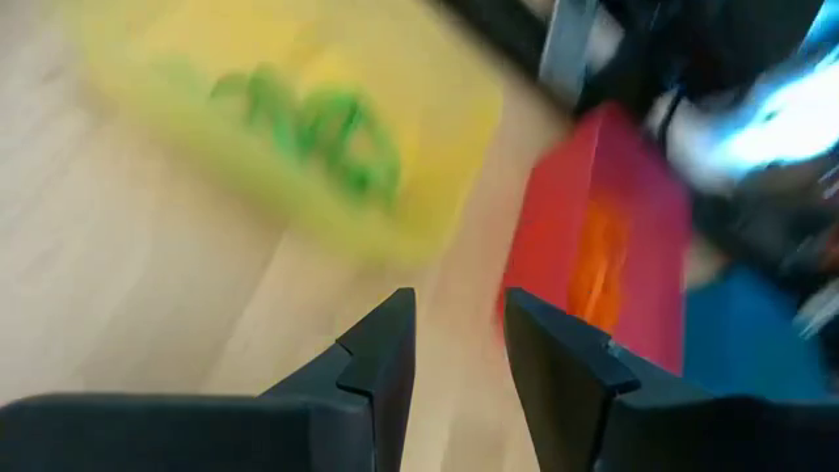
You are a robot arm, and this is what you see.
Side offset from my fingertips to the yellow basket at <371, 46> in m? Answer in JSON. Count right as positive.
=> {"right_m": -0.046}
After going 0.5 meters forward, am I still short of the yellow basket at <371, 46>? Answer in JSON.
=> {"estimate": false}
